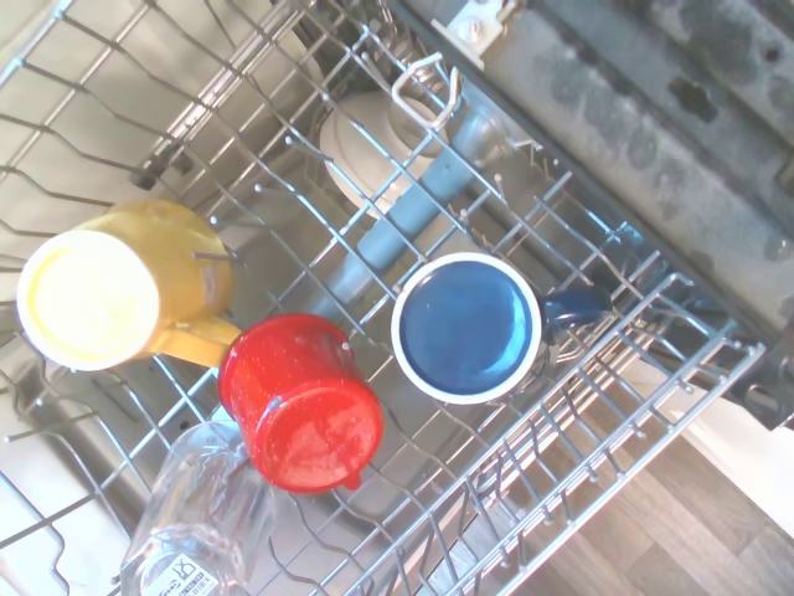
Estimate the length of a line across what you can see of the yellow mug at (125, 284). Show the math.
Actual size: about 13.2 cm
Opposite edges: (18, 288), (231, 282)
Apparent size = sqrt((231 - 18)^2 + (288 - 282)^2) = 213 px
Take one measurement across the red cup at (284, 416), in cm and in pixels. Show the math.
Actual size: about 7.6 cm
Opposite edges: (243, 438), (360, 378)
Apparent size = sqrt((360 - 243)^2 + (438 - 378)^2) = 131 px
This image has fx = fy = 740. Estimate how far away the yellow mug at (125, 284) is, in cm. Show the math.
Depth = focal length * actual size / apparent size = 740 * 13.2 / 213 = 45.9 cm
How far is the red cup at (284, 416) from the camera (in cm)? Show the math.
Depth = focal length * actual size / apparent size = 740 * 7.6 / 131 = 42.9 cm
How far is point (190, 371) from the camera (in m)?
0.599
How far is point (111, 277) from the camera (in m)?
0.423
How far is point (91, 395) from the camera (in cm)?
64.4
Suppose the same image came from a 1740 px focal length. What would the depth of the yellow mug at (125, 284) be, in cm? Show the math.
Depth = focal length * actual size / apparent size = 1740 * 13.2 / 213 = 107.8 cm
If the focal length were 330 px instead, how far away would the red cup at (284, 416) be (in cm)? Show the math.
Depth = focal length * actual size / apparent size = 330 * 7.6 / 131 = 19.1 cm
